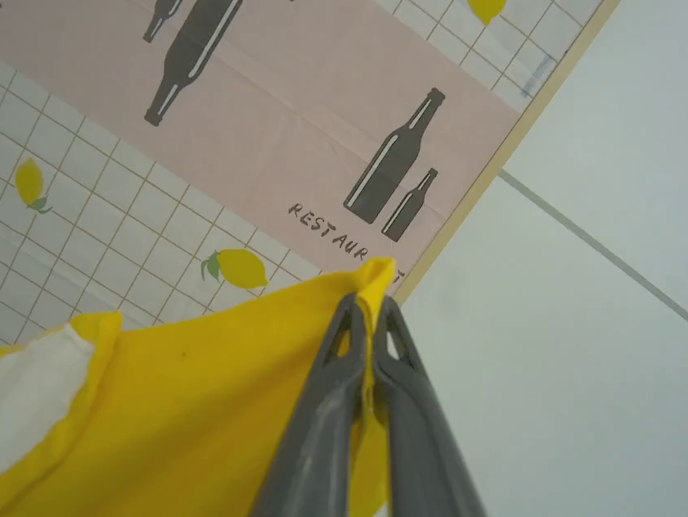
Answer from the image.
- What's the camera depth reading for the surface at (548, 353)?
[A] 720 mm
[B] 403 mm
- [A]
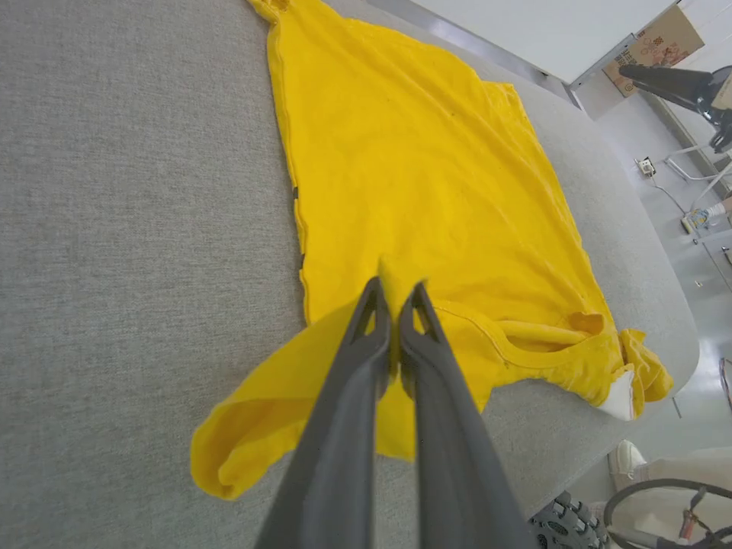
- What's the camera depth reading for the surface at (252, 101)?
[A] 450 mm
[B] 224 mm
[C] 111 mm
- [B]
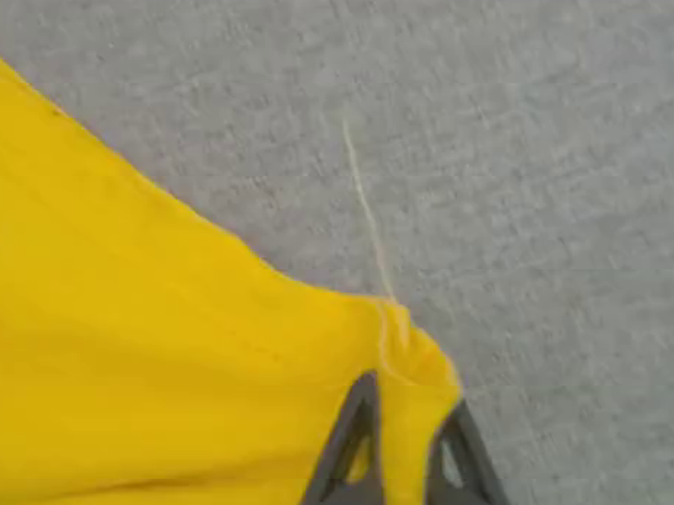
- What's the camera depth reading for the surface at (649, 463)?
[A] 134 mm
[B] 88 mm
- [A]
